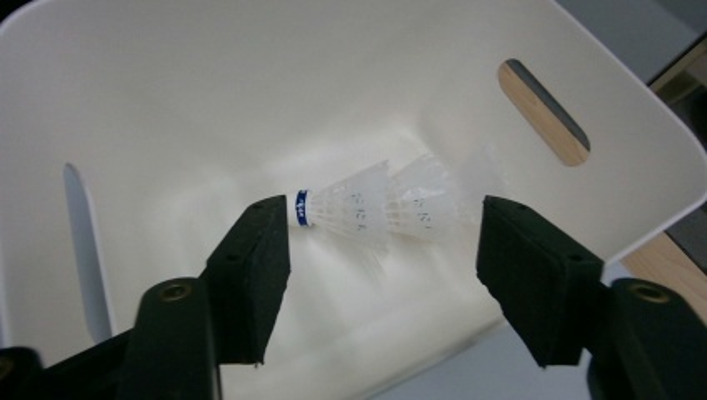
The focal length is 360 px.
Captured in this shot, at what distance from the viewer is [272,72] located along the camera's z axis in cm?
22.2

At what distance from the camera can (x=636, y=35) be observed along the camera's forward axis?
1063 mm

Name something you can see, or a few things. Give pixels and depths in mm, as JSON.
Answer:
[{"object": "white bin", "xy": [167, 92], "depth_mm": 196}]

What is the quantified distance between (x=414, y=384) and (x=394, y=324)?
3.8cm

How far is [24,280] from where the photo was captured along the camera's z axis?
3.75 inches

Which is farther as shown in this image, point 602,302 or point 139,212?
point 139,212

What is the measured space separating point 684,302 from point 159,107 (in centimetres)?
22.5

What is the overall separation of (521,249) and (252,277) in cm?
5.9

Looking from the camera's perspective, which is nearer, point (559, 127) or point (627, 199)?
point (627, 199)

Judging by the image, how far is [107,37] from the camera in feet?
0.519

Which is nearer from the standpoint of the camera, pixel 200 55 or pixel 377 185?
pixel 200 55

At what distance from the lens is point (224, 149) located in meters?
0.252

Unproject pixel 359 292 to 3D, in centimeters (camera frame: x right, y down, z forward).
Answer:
(0.4, 6.3, 24.6)

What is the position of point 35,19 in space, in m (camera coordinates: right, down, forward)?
(-0.120, -0.068, 0.136)

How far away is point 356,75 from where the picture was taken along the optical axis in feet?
0.840

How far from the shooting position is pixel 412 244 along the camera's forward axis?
271mm

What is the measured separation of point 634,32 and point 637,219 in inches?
48.82

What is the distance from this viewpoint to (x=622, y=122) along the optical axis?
187 millimetres
